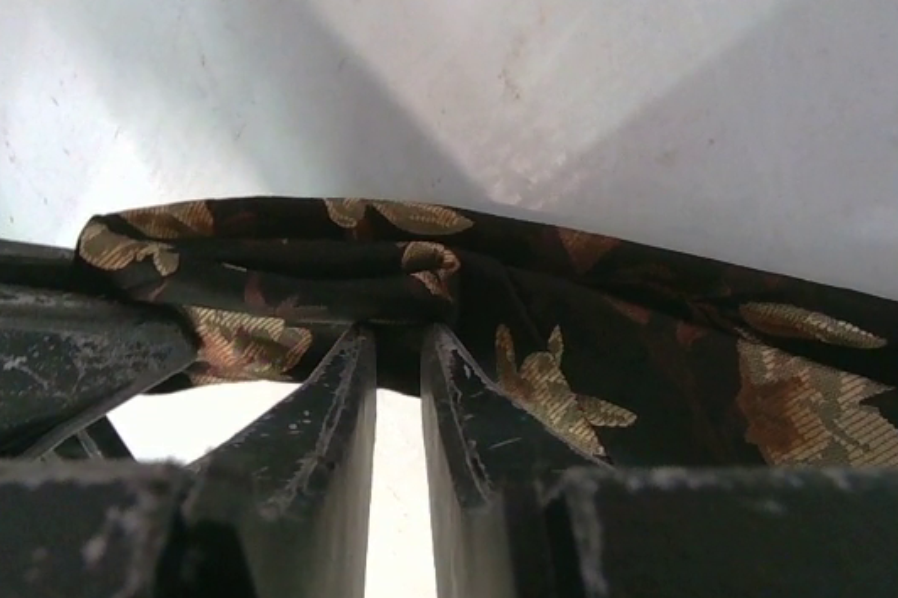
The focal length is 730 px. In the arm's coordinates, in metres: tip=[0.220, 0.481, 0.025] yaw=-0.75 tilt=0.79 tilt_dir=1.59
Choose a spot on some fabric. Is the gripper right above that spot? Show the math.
Fabric: at (684, 358)
Going straight down, the gripper lands at: (395, 336)
Error right in the picture: about 0.055 m
Error up in the picture: about 0.009 m, ignoring height (the point only appears below the landing spot because of the viewpoint)
Picture right, in the arm's axes = (cos(yaw), sin(yaw)) = (cos(-0.75), sin(-0.75)) = (0.732, -0.682)
Picture up, in the arm's axes = (-sin(yaw), cos(yaw)) = (0.682, 0.732)
Move = error right * picture right + error up * picture up = 0.055 * (0.732, -0.682) + 0.009 * (0.682, 0.732) = (0.046, -0.031) m
Target = tip + move = (0.220, 0.481) + (0.046, -0.031) = (0.266, 0.450) m
Length of the move = sqrt(0.046^2 + (-0.031)^2) = 0.055 m
Lined up (within 0.02 m)? 0.055 >= 0.02, so no
